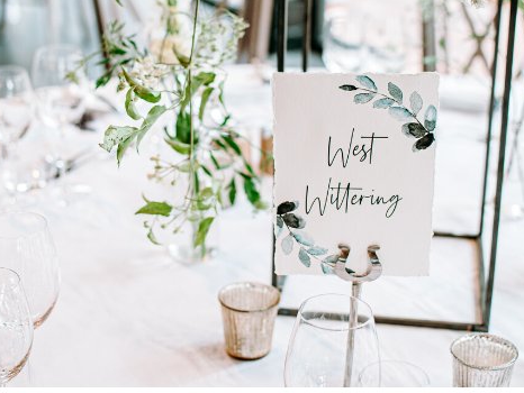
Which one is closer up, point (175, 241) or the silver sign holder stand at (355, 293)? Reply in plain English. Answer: That's the silver sign holder stand at (355, 293).
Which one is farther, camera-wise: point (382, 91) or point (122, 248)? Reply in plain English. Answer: The farther one is point (122, 248).
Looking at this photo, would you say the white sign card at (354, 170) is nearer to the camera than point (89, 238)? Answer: Yes.
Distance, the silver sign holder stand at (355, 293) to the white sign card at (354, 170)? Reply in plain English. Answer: I'd say 0.4 ft.
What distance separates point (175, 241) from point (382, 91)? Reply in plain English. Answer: Best guess: 1.2 ft.
